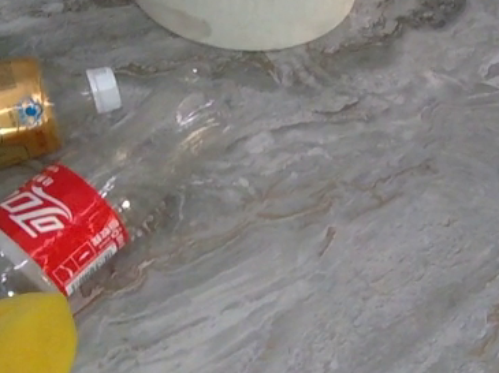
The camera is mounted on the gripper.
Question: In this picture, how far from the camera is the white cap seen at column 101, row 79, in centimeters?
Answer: About 35.5 cm.

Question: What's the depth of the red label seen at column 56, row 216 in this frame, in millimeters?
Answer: Estimated at 274 mm.

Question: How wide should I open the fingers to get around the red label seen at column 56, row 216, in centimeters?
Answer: I'd say 5.9 cm.

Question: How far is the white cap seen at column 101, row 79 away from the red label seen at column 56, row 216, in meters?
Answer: Approximately 0.112 m.

